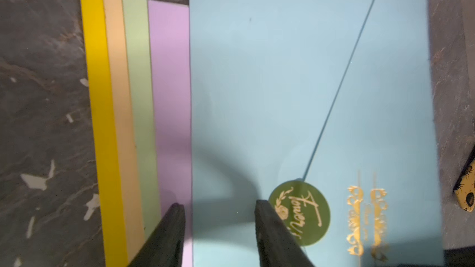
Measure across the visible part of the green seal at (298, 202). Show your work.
Real size ≈ 3.5 cm
Edges: (285, 182), (322, 237)
Size in pixels = √((322 − 285)² + (237 − 182)²) = 66 px
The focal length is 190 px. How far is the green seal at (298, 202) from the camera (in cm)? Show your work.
Distance from the camera = focal length × real size ÷ size in pixels = 190 × 3.5 ÷ 66 = 10.1 cm
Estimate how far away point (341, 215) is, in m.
0.105
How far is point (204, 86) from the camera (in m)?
0.099
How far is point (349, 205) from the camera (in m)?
0.105
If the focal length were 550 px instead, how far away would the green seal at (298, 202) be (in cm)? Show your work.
Distance from the camera = focal length × real size ÷ size in pixels = 550 × 3.5 ÷ 66 = 29.2 cm
